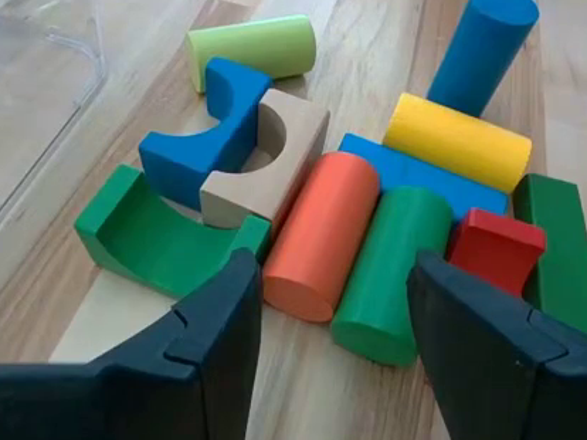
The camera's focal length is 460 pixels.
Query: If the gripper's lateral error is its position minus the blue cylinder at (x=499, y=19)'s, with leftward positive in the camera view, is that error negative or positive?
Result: Positive
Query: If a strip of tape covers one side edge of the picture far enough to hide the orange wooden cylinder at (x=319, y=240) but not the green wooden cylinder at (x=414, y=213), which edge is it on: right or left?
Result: Left
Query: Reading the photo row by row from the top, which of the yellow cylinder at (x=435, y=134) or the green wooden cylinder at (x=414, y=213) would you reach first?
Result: The yellow cylinder
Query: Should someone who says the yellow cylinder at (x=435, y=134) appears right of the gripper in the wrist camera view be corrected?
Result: No
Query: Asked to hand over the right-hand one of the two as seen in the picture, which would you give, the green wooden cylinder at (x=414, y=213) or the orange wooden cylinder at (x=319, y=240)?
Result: The green wooden cylinder
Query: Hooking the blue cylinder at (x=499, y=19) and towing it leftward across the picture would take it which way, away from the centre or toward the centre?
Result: Toward the centre
